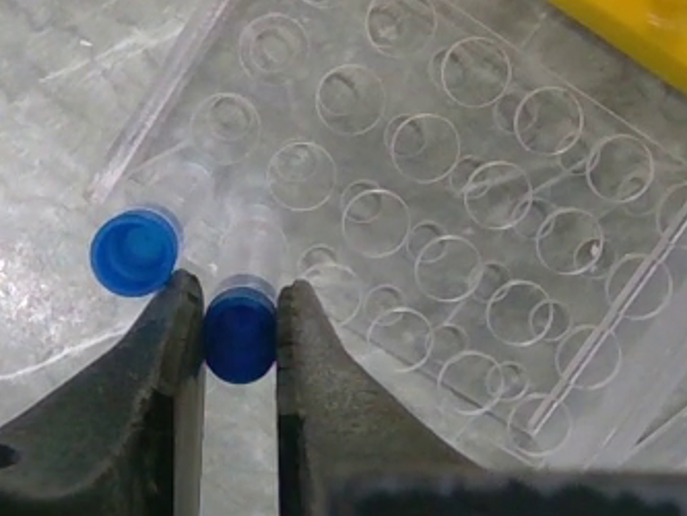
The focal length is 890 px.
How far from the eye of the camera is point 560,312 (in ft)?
0.773

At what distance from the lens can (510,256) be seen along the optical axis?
230 mm

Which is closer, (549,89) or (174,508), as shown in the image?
(174,508)

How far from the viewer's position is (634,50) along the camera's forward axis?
0.704 ft

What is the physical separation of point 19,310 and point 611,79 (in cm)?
15.9

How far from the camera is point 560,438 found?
24.4 cm

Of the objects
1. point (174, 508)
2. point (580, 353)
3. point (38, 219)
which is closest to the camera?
point (174, 508)

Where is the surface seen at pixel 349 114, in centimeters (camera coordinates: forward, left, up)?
(21.8, -0.1, 3.5)

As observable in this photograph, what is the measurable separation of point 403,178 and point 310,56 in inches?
1.49

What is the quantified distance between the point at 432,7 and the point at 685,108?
6.9 centimetres

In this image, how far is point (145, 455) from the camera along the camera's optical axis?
80 mm

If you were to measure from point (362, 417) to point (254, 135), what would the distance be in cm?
13.6

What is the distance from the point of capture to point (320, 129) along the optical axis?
0.218 meters

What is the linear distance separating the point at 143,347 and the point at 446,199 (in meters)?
0.129

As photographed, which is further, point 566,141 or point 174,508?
point 566,141

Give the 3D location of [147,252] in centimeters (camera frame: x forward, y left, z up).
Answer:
(15.1, 3.4, 0.1)

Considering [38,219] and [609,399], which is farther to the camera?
[609,399]

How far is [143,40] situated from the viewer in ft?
0.684

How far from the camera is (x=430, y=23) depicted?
0.214 metres

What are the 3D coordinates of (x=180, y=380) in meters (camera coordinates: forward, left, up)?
(0.103, 0.019, -0.014)

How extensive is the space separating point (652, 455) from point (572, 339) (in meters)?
0.041

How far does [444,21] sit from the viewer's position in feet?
0.704

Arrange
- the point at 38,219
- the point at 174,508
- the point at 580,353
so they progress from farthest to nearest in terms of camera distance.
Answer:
the point at 580,353, the point at 38,219, the point at 174,508
